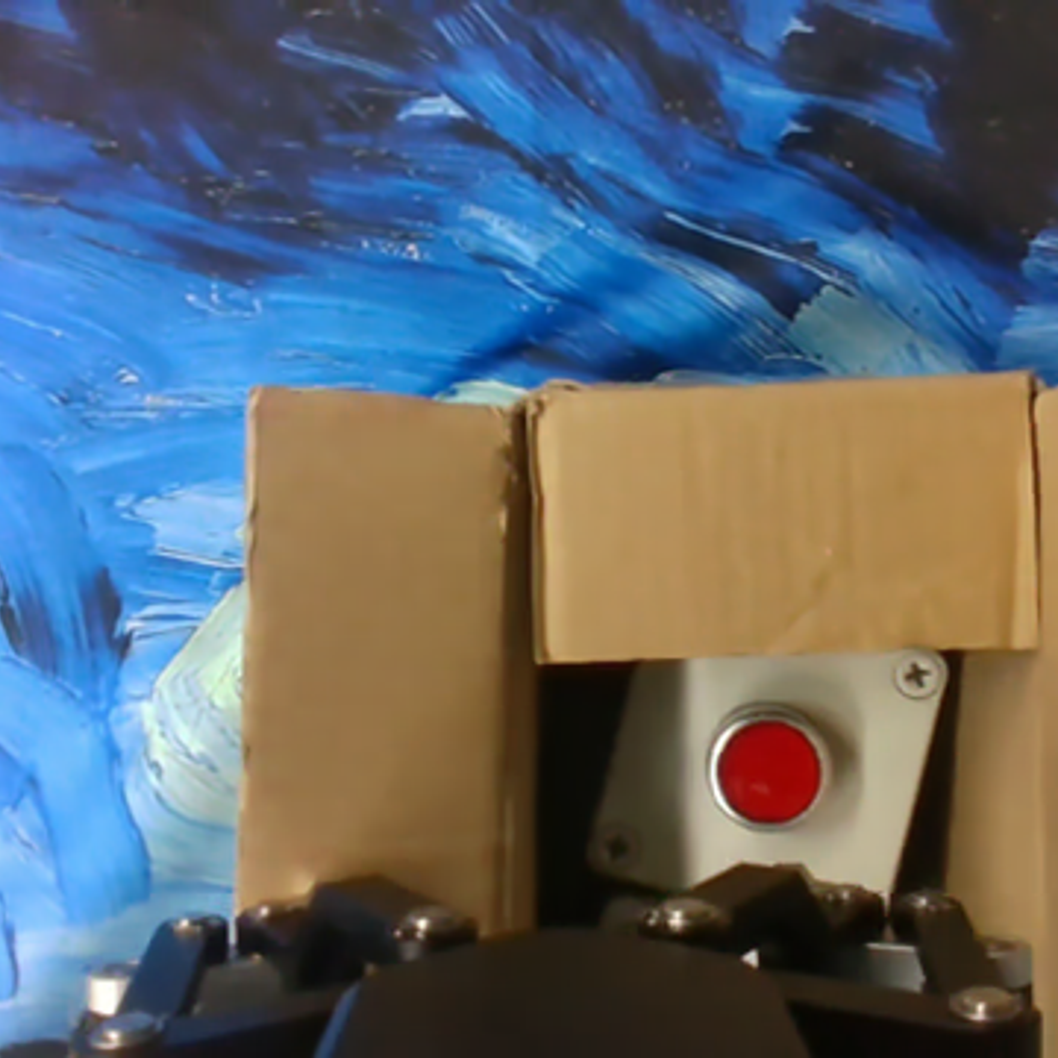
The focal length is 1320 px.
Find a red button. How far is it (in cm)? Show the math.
Pixel: (765, 753)
Endpoints: (715, 772), (821, 772)
Size in the image = 821 - 715 = 106 px
Actual size ≈ 2.5 cm
Depth = focal length * actual size / size in the image = 1320 * 2.5 / 106 = 31.1 cm
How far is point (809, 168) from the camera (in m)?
0.406
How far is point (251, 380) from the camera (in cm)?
40.6
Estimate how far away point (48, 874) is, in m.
0.392
